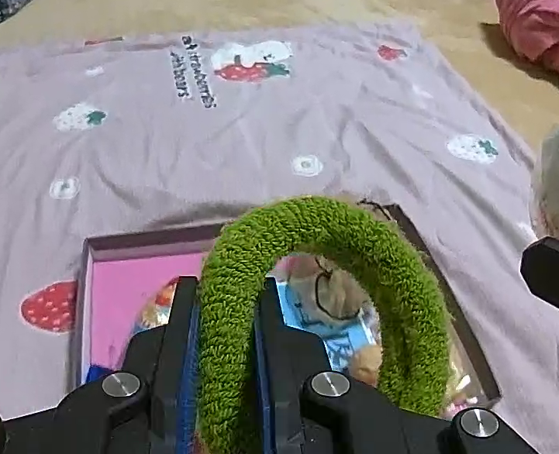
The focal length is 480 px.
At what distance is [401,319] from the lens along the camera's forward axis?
0.125 metres

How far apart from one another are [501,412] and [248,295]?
325mm

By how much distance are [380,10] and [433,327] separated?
3.539 ft

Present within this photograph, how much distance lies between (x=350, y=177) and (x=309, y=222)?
1.374 ft

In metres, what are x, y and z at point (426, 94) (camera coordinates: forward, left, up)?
(0.698, -0.230, 0.198)

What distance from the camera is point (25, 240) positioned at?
0.431 m

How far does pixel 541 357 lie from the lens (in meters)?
0.374

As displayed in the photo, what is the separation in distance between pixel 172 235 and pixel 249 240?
1.080 feet

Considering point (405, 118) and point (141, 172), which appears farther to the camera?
point (405, 118)

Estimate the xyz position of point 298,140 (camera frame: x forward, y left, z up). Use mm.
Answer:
(581, -24, 105)

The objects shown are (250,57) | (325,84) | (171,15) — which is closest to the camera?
(325,84)

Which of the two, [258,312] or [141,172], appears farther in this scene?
[141,172]

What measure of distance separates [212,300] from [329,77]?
66.2 cm

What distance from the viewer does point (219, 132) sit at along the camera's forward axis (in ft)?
1.911

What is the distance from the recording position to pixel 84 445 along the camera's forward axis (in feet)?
0.216

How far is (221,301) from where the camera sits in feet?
0.366

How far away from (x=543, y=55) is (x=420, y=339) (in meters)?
0.928

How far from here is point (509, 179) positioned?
1.832 ft

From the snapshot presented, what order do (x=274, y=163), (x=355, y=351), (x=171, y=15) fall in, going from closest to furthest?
(x=355, y=351) → (x=274, y=163) → (x=171, y=15)

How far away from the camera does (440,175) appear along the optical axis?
55.3 cm

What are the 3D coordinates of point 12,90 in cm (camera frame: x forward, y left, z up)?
(63.7, 41.2, 20.5)

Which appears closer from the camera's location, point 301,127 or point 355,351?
point 355,351

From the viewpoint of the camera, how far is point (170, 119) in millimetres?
600
